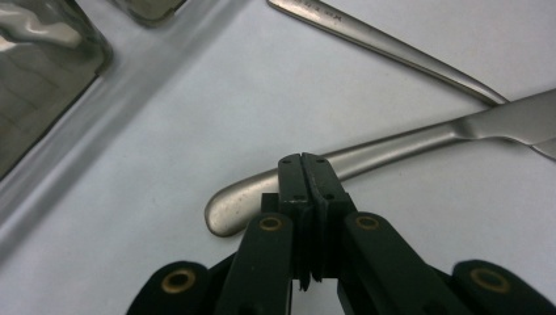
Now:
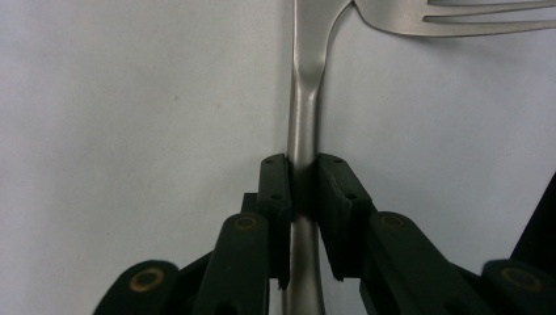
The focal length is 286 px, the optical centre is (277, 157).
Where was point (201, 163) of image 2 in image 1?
hidden
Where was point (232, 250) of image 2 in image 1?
on the gripper
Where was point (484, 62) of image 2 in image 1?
out of view
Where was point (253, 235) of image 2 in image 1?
on the gripper
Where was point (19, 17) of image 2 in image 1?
[254, 60]
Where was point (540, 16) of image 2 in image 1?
out of view
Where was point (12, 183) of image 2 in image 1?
[187, 188]
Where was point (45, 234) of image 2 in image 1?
[197, 248]
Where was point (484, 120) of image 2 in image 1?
out of view
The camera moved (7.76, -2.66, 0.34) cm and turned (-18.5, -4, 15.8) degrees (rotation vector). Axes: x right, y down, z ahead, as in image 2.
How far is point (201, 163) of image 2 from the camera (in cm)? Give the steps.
Match in image 1: hidden, so can't triangulate
Estimated depth: about 11.1 cm
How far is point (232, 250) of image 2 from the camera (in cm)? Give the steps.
Match in image 1: it moves with the camera, so can't triangulate
Estimated depth: about 5.8 cm
